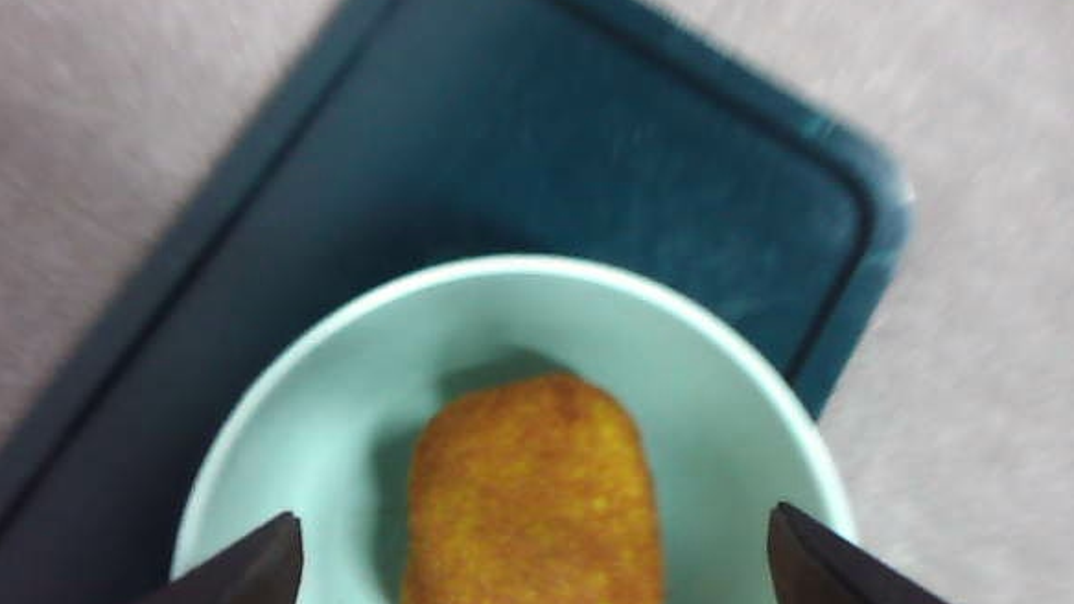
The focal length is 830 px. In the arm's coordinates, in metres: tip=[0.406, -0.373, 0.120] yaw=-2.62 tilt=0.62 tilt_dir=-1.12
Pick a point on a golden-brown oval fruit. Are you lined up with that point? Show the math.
Golden-brown oval fruit: pixel (531, 549)
Going straight down, the gripper lands at: (534, 536)
Gap right in the image ≈ 0.000 m
Gap up in the image ≈ -0.002 m
Image right, in the arm's axes = (cos(yaw), sin(yaw)) = (cos(-2.62), sin(-2.62)) = (-0.867, -0.498)
Image up, in the arm's axes = (-sin(yaw), cos(yaw)) = (0.498, -0.867)
Move = gap right × image right + gap up × image up = 0.000 × (-0.867, -0.498) + (-0.002) × (0.498, -0.867) = (-0.001, 0.002) m
New position = tip + move = (0.406, -0.373) + (-0.001, 0.002) = (0.405, -0.371) m
Distance to move = √((-0.001)² + 0.002²) = 0.002 m
Lined up (within 0.02 m)? 0.002 < 0.02, so yes
